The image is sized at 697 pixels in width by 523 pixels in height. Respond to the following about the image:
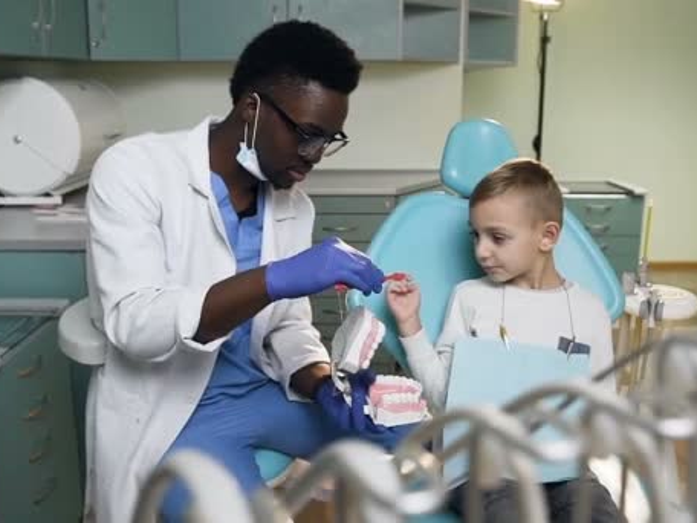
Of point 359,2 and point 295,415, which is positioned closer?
point 295,415

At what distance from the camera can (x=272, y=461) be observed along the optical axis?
1330 mm

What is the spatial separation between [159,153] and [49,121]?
124 centimetres

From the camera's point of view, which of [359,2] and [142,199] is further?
[359,2]

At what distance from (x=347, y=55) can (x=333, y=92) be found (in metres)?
0.07

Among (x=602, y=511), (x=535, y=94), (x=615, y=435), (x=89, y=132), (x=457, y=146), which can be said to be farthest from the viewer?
(x=535, y=94)

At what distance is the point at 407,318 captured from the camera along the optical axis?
1376mm

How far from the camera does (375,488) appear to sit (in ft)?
1.08

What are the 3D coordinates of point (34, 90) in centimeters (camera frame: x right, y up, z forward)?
(-97, 53, 232)

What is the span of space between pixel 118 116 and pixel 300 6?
854 mm

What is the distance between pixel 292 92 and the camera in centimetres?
125

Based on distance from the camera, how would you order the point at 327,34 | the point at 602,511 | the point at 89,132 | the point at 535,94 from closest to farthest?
the point at 602,511
the point at 327,34
the point at 89,132
the point at 535,94

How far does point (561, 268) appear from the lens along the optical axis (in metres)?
1.53

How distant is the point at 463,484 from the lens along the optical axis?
3.77 ft

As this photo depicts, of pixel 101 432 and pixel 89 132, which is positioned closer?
pixel 101 432

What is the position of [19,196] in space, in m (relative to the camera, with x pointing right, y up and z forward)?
(-1.05, 0.21, 2.39)

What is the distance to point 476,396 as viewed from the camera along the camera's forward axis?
1294 millimetres

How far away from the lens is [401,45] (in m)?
3.05

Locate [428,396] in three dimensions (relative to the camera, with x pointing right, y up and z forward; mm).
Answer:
(142, -239, 1351)

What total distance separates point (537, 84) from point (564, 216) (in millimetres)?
3241

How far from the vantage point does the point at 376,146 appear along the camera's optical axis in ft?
11.3

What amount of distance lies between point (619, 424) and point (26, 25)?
2.23 m

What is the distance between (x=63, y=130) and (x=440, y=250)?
1423 mm
